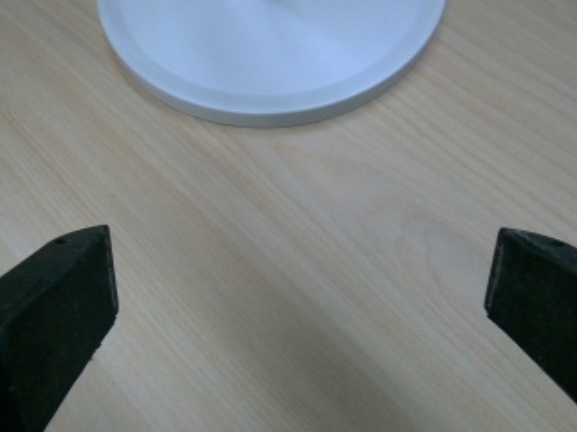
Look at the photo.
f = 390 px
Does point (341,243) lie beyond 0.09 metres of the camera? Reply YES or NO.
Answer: YES
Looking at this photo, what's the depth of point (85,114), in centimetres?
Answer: 21.0 centimetres
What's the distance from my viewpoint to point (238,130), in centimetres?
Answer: 20.7 centimetres
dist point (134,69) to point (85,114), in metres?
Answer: 0.037 metres
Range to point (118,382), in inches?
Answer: 6.5 inches
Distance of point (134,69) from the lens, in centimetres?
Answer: 20.7 centimetres
